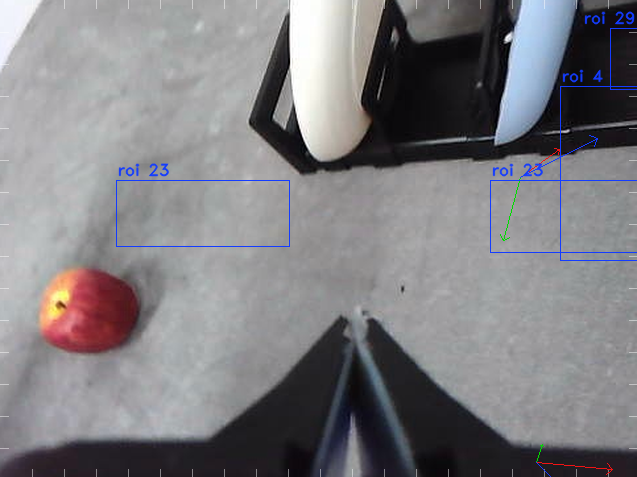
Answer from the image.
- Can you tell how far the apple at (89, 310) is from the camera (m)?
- 0.505m
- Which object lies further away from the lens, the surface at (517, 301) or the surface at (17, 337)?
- the surface at (17, 337)
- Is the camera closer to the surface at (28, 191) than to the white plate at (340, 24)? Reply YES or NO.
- NO
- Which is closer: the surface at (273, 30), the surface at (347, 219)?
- the surface at (347, 219)
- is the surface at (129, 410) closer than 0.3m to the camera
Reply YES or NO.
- NO
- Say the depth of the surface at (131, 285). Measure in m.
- 0.575m
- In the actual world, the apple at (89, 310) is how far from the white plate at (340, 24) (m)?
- 0.312m
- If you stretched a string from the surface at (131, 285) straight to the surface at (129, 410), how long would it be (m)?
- 0.120m
